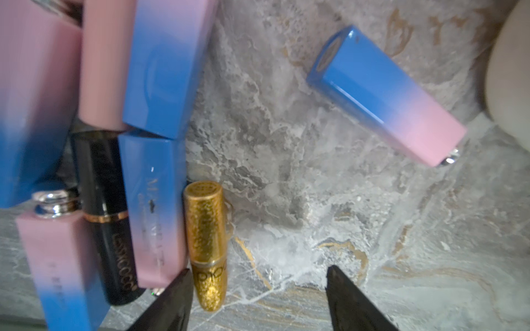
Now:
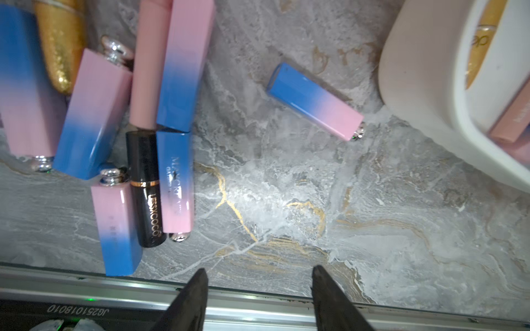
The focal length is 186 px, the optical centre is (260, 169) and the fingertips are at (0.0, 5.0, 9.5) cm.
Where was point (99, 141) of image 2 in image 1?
[22, 143]
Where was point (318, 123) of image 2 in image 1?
[384, 134]
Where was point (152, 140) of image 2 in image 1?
[115, 149]
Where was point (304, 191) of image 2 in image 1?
[344, 228]
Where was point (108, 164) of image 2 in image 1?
[53, 181]
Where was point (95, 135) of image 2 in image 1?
[13, 134]
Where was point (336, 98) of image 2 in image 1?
[428, 97]
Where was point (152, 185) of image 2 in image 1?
[117, 219]
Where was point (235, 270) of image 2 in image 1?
[239, 323]
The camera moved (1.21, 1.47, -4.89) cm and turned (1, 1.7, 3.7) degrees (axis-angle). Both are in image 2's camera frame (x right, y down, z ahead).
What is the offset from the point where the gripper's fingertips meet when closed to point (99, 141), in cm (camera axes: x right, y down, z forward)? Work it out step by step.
In image 1: (22, 143)
Lens distortion: small
Corrected for the turn = (22, 143) rotated by (-1, -1.7, -3.7) degrees = (6, 161)
Shift in x = 6 − 99 = -93 px
Pixels from centre = 6 − 260 = -254 px
Depth = (focal length × move right − pixels from centre × move ahead) / shift = (186 × 1.21 − (-254) × (-4.89)) / (-93) = (225.06 − 1242.06) / (-93) = -1017 / (-93) = 10.9 cm
Right of the camera = (x − centre x) × depth / focal length = (99 − 260) × 10.9 / 186 = -9.4 cm
Down from the camera = (y − centre y) × depth / focal length = (141 − 169) × 10.9 / 186 = -1.6 cm
From the fingertips = (right, down, depth) − fingertips = (-9.4, -1.6, 10.9) − (0.0, 5.0, 9.5) = (-9.4, -6.6, 1.4) cm
Between the fingers? no
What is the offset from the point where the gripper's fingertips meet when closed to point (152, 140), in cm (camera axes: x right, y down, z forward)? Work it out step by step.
In image 1: (115, 149)
Lens distortion: small
Corrected for the turn = (115, 149) rotated by (-1, -1.7, -3.7) degrees = (105, 162)
Shift in x = 105 − 152 = -47 px
Pixels from centre = 105 − 260 = -155 px
Depth = (focal length × move right − pixels from centre × move ahead) / shift = (186 × 1.21 − (-155) × (-4.89)) / (-47) = (225.06 − 757.95) / (-47) = -532.89 / (-47) = 11.3 cm
Right of the camera = (x − centre x) × depth / focal length = (152 − 260) × 11.3 / 186 = -6.6 cm
Down from the camera = (y − centre y) × depth / focal length = (140 − 169) × 11.3 / 186 = -1.8 cm
From the fingertips = (right, down, depth) − fingertips = (-6.6, -1.8, 11.3) − (0.0, 5.0, 9.5) = (-6.6, -6.8, 1.8) cm
Between the fingers? no
